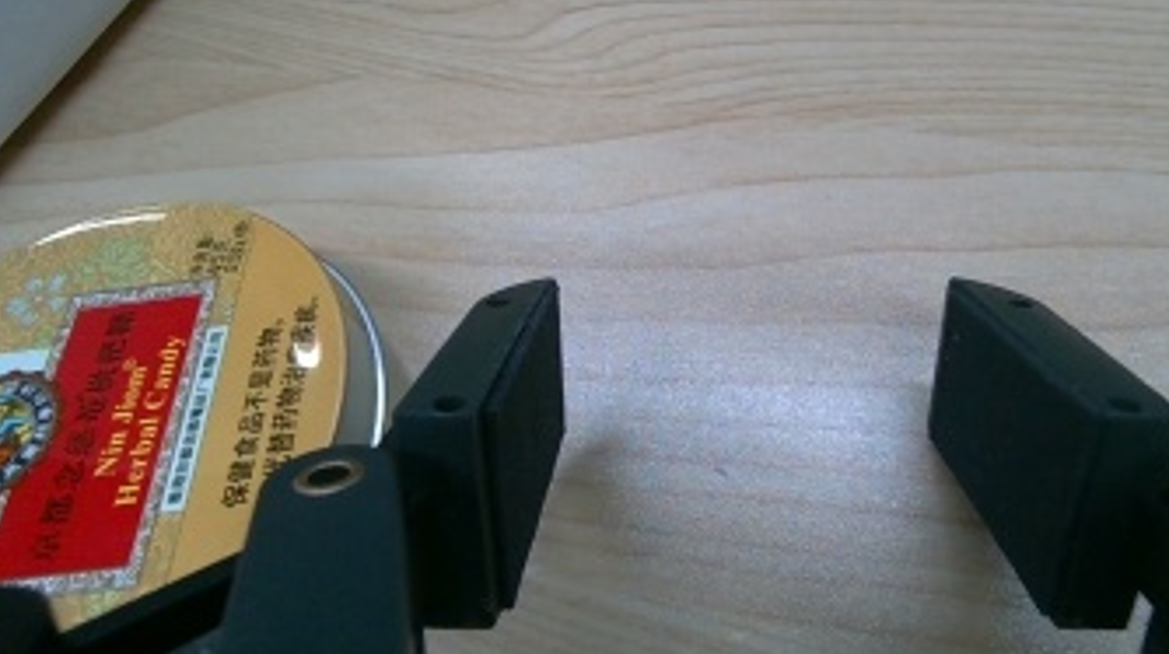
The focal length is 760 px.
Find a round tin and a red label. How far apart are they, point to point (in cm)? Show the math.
Round tin: pixel (166, 361), depth ≈ 10.0 cm
Red label: pixel (68, 529), depth ≈ 8.9 cm
Offset across the image ≈ 1.9 cm
Depth offset = 10.0 − 8.9 = 1.1 cm
Total distance = √(offset across the image² + depth offset²) = √(1.9² + 1.1²) = 2.2 cm
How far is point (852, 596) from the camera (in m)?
0.100
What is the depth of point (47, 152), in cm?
15.6
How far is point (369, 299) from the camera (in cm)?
13.0
